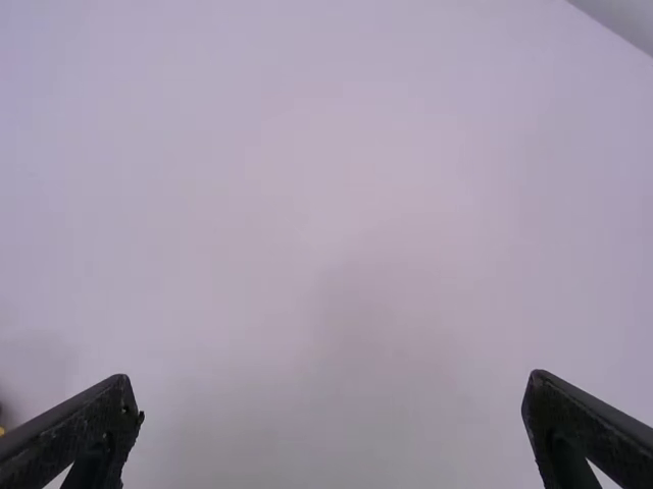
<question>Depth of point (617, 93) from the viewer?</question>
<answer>Approximately 277 mm</answer>
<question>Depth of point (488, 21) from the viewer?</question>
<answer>Approximately 279 mm</answer>
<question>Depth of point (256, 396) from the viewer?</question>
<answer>Approximately 168 mm</answer>
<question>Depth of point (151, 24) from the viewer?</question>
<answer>Approximately 226 mm</answer>
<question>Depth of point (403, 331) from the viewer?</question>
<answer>Approximately 189 mm</answer>
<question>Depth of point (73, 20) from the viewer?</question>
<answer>Approximately 217 mm</answer>
